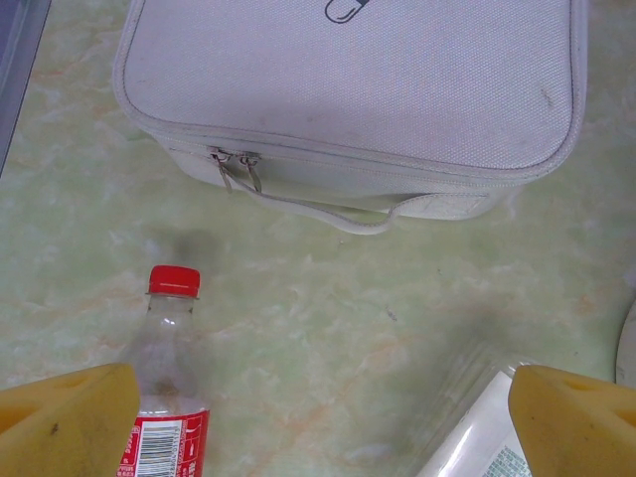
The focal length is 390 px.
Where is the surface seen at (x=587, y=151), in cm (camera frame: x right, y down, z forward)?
(20.2, -6.5, 28.9)

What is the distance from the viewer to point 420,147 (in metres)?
0.20

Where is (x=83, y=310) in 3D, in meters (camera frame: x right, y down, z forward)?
(-0.167, 0.052, 0.276)

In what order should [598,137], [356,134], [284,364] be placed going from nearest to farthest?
1. [356,134]
2. [284,364]
3. [598,137]

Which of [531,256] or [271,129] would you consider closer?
[271,129]

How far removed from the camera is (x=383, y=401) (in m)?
0.26

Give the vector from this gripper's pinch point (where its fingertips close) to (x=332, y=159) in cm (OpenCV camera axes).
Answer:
(0.6, -7.0, 10.7)

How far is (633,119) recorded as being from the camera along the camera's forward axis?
0.29 metres

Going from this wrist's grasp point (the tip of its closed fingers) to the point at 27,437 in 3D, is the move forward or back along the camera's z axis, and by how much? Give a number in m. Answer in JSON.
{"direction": "back", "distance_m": 0.036}

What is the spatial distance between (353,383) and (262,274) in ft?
0.32

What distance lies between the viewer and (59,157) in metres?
0.30

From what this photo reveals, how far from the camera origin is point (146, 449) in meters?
0.20

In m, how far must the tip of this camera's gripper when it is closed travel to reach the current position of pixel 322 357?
0.18

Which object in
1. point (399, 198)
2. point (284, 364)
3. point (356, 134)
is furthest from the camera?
point (284, 364)

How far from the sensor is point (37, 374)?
268mm

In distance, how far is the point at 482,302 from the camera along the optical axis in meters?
0.27

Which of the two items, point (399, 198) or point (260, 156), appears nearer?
point (260, 156)

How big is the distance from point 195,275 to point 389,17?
0.19 meters

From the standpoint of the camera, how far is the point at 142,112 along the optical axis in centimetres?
20.5

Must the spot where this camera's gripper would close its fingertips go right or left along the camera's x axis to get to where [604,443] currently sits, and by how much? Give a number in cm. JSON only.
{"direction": "right", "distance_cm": 4.7}

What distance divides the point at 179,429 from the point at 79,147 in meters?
0.23

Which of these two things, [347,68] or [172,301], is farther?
[172,301]

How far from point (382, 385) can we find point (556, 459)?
0.19 metres

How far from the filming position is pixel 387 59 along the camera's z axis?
21.0 cm

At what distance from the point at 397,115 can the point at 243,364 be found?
18.5cm

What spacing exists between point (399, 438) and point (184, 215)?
215 mm

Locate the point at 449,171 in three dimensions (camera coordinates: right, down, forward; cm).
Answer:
(6.6, -3.4, 19.7)
